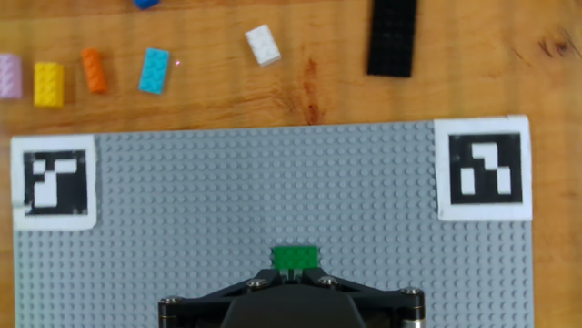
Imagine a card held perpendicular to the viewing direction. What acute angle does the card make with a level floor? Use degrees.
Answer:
4
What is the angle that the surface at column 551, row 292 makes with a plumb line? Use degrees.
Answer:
90
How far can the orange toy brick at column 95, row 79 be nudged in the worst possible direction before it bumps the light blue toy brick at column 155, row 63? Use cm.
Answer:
2.5
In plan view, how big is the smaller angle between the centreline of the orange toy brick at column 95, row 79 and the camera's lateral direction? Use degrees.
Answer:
76
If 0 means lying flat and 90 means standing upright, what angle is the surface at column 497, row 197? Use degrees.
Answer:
1
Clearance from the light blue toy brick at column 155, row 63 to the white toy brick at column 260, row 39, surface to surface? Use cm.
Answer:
5.9
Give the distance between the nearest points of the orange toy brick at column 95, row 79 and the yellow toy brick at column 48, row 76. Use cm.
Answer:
1.8
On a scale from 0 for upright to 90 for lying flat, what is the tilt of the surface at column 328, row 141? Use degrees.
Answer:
90
